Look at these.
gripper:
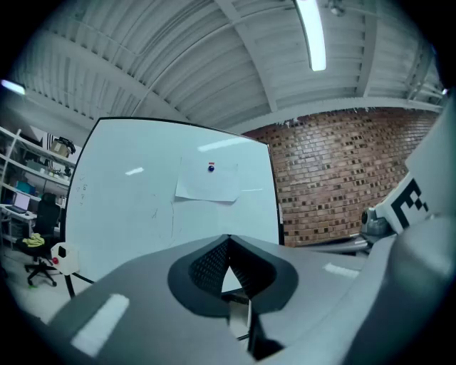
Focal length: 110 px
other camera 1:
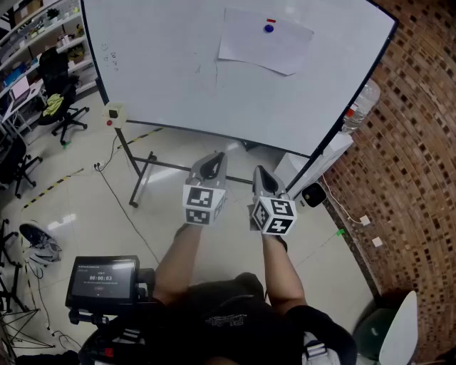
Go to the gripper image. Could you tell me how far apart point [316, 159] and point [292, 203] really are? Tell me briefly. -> Looks like 0.608m.
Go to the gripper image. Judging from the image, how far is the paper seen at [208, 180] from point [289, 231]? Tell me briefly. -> I'd say 1.122m.
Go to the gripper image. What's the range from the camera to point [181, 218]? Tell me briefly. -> I'd estimate 0.414m.
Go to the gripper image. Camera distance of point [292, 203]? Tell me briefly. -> It's roughly 1.111m from the lens.
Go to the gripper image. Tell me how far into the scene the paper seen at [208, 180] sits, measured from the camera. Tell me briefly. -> Approximately 0.497m.
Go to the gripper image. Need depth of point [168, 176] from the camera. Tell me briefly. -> The depth is 0.439m.
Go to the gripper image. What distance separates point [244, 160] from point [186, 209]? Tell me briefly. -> About 0.403m.
